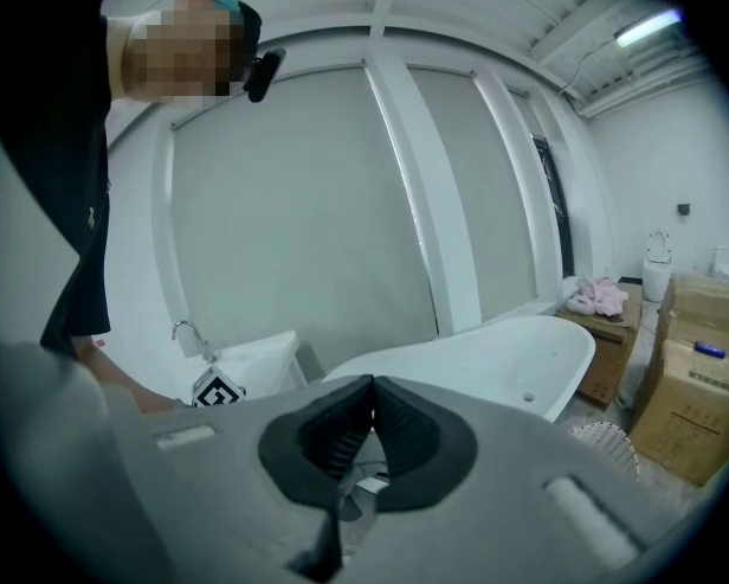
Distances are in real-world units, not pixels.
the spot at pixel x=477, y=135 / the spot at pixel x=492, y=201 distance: 56.4 cm
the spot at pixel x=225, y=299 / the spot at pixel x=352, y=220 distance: 92.4 cm
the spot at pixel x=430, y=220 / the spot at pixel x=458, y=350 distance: 74.3 cm
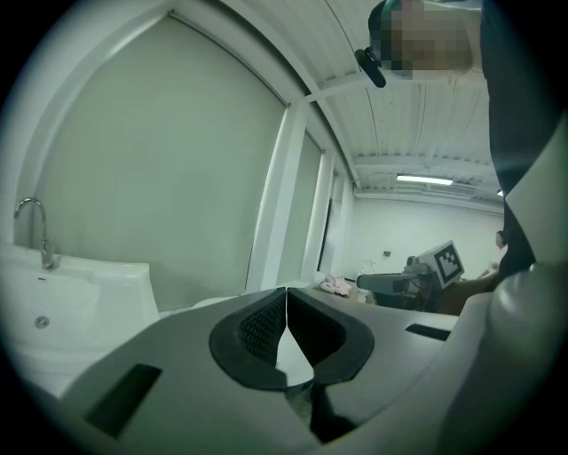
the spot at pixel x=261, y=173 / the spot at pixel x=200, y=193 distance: 59.8 cm
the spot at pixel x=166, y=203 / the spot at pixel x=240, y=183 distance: 57.4 cm
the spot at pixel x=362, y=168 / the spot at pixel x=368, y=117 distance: 146.1 cm
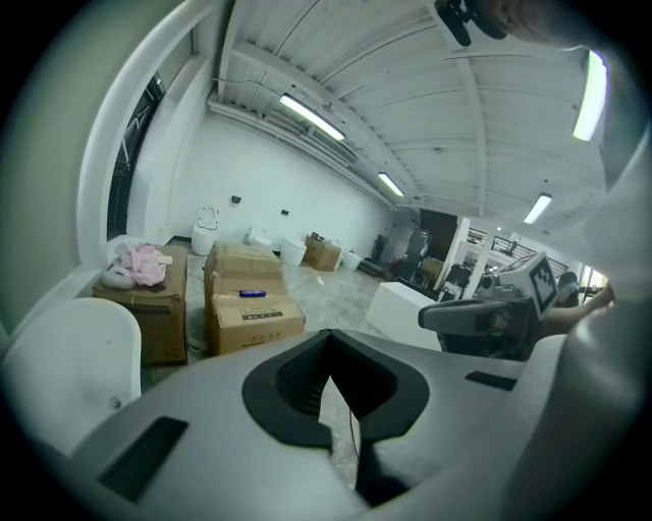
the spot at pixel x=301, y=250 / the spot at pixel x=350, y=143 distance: 262.5 cm
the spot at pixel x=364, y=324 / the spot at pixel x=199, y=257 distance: 282.4 cm
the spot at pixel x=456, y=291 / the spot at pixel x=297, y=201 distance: 474.3 cm
